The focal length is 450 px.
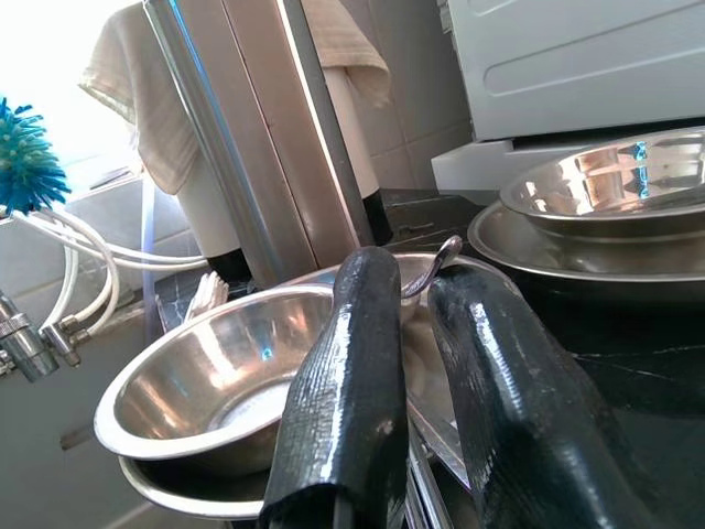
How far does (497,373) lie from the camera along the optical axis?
0.204ft

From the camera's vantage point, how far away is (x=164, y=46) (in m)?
0.32

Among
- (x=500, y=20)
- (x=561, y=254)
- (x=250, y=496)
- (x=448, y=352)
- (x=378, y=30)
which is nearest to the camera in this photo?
(x=448, y=352)

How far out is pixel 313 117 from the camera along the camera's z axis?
335 millimetres

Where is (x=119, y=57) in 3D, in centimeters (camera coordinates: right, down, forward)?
(-20.1, -16.8, 38.2)

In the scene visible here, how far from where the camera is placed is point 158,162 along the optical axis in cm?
39.2

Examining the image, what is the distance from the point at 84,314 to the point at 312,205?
212 millimetres

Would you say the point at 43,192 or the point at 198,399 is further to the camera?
the point at 43,192

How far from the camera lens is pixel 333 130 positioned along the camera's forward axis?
0.34 metres

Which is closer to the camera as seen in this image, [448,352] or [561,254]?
[448,352]

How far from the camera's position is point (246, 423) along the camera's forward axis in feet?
0.49

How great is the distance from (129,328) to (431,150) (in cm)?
48.8

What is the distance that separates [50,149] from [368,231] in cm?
26.4

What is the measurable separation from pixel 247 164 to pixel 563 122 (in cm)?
30.9

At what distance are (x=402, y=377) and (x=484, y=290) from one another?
0.97 inches

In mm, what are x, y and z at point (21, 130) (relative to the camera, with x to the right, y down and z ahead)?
(-256, -94, 343)

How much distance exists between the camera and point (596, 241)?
21.7 centimetres

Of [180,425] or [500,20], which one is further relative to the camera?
[500,20]

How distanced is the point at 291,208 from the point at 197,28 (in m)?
0.14

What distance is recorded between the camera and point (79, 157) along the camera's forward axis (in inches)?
21.17

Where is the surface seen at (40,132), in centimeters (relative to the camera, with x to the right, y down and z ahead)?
(-24.9, -9.5, 35.3)

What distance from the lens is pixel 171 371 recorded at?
0.717ft

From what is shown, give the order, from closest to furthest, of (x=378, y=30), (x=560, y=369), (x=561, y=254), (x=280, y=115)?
1. (x=560, y=369)
2. (x=561, y=254)
3. (x=280, y=115)
4. (x=378, y=30)
